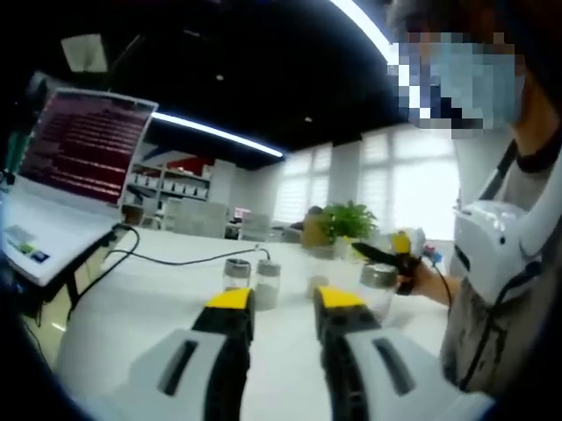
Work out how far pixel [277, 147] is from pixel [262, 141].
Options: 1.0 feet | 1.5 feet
1.5 feet
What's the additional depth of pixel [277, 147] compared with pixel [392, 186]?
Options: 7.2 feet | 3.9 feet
7.2 feet
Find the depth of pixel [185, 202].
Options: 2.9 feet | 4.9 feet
4.9 feet
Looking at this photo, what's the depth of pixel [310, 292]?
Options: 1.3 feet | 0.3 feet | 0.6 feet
1.3 feet
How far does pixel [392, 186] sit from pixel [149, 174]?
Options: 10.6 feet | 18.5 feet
18.5 feet
